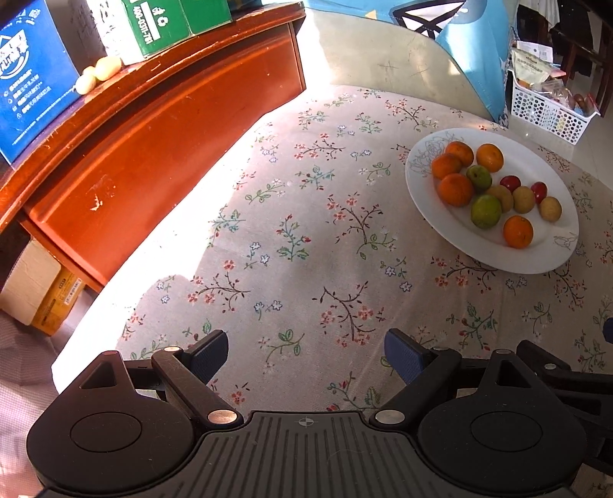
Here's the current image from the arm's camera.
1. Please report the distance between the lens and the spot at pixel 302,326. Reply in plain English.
About 217mm from the camera.
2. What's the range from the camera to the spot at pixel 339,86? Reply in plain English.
I'd say 402mm.
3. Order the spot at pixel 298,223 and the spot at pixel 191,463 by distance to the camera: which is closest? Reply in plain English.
Should be the spot at pixel 191,463.
